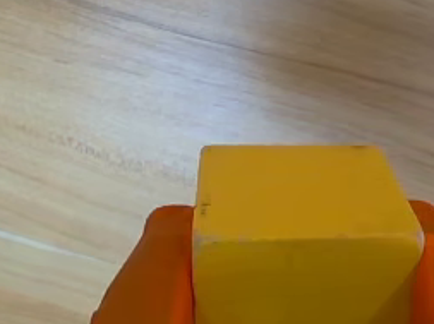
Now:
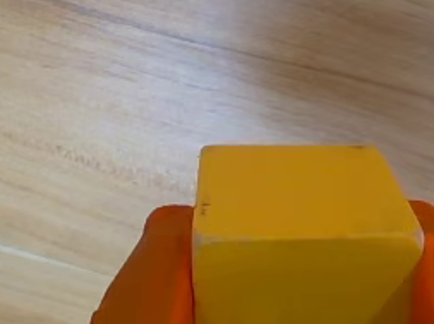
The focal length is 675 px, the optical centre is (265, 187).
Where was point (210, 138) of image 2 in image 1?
[214, 132]
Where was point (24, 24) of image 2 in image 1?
[39, 21]
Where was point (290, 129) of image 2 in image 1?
[294, 123]
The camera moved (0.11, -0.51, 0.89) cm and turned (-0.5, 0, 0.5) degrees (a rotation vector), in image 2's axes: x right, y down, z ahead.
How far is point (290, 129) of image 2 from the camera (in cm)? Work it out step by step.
In image 1: (294, 123)
Lens distortion: small
Corrected for the turn = (294, 123) rotated by (0.5, 0, -0.5) degrees = (293, 117)
Shift in y = 117 - 129 = -12 px
Pixels from centre = 117 - 187 = -70 px
Depth = (focal length * move down - pixels from centre * move ahead) / shift = (675 * (-0.51) - (-70) * 0.89) / (-12) = (-344.25 - (-62.3)) / (-12) = -281.95 / (-12) = 23.5 cm
